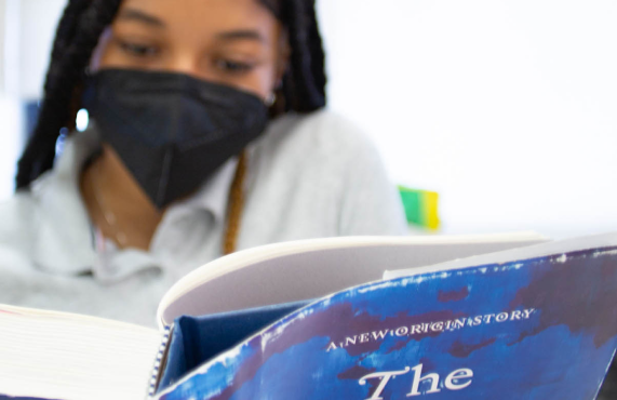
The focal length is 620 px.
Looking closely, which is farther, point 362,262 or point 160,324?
point 362,262

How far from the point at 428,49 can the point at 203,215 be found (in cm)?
116

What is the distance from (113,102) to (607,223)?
1155 mm

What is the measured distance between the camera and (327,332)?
0.29m

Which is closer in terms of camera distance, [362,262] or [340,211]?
[362,262]

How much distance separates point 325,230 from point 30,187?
0.45 m

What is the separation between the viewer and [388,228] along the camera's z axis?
915 mm

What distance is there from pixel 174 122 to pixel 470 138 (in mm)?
1107

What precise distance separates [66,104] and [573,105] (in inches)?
47.0

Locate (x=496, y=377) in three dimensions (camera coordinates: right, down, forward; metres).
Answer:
(0.10, 0.09, 0.34)

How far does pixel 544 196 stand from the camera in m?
1.59

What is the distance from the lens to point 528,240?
1.17ft

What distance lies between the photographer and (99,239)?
2.79 ft

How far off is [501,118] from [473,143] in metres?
0.09

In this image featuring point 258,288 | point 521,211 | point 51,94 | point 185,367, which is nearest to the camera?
point 185,367

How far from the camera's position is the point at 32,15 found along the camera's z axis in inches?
99.5

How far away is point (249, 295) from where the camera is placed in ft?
1.11

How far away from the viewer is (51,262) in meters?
0.79

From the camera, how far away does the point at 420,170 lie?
5.93 ft

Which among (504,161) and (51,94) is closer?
(51,94)

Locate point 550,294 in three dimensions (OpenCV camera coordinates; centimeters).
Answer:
(12, 5, 32)

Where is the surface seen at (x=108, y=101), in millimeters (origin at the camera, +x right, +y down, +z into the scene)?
(-272, -135, 828)

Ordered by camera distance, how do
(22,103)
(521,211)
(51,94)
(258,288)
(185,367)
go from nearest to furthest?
(185,367), (258,288), (51,94), (521,211), (22,103)
